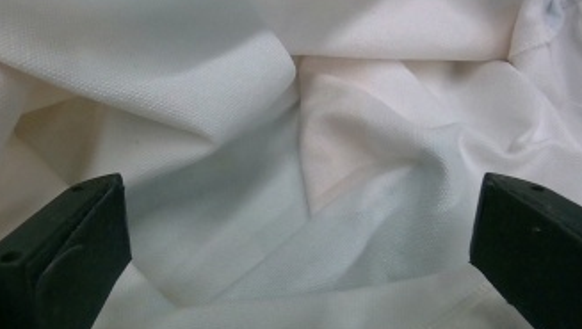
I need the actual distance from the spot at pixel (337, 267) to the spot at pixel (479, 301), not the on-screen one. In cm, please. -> 5.0 cm
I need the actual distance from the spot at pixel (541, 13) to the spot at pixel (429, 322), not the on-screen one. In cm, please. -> 15.1 cm
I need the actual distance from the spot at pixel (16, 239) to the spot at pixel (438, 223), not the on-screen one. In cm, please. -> 12.5 cm
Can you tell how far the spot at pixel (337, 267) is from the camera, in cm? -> 14.0 cm
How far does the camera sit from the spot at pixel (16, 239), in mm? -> 62 mm
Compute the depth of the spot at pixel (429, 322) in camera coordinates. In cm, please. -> 10.8 cm
